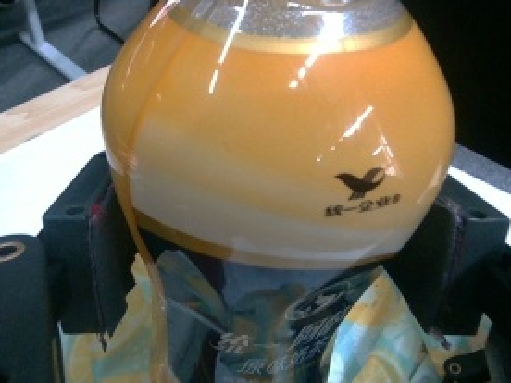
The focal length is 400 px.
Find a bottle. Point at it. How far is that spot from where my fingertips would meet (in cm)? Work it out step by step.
Where the fingertips would meet: at (255, 184), depth ≈ 11.2 cm
Bottle: at (276, 108), depth ≈ 5.9 cm
Ahead = object depth − fingertip depth = 5.9 − 11.2 = -5.3 cm
Right of the fingertips ≈ -0.2 cm
Down from the fingertips ≈ -1.4 cm
Straight-line distance = √(ahead² + right² + down²) = √((-5.3)² + (-0.2)² + (-1.4)²) = 5.5 cm
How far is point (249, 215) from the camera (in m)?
0.062
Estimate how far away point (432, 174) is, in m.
0.066
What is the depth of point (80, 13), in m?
1.915
